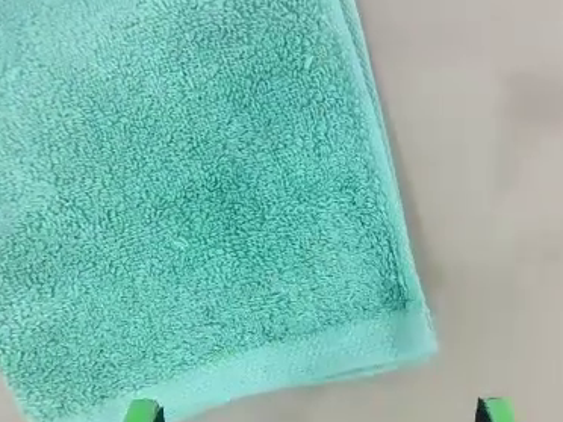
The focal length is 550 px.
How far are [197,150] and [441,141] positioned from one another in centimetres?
8.4

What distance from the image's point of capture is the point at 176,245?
19.6 centimetres

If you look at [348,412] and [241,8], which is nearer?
[241,8]

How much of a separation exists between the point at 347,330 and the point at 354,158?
6.5 cm

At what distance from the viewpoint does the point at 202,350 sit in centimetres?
20.7

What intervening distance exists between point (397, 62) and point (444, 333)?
0.340 feet

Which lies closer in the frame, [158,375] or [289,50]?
[289,50]

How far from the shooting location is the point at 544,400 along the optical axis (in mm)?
212

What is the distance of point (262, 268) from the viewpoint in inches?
7.78

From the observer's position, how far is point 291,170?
0.188 meters

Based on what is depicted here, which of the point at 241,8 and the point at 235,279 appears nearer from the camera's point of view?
the point at 241,8

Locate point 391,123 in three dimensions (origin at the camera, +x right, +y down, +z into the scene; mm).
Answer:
(37, -30, 185)

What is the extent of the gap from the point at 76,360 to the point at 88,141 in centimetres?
9.0

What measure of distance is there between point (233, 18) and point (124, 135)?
2.15 inches

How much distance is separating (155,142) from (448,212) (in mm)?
106

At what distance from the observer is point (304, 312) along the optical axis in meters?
0.201

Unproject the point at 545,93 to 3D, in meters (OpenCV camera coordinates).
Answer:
(0.094, -0.044, 0.179)

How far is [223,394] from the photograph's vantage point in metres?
0.212

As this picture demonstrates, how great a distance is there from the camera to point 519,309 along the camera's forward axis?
0.201 m

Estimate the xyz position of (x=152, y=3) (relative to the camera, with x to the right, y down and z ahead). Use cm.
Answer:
(-4.4, -7.1, 17.5)

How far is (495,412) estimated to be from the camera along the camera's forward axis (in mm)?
115
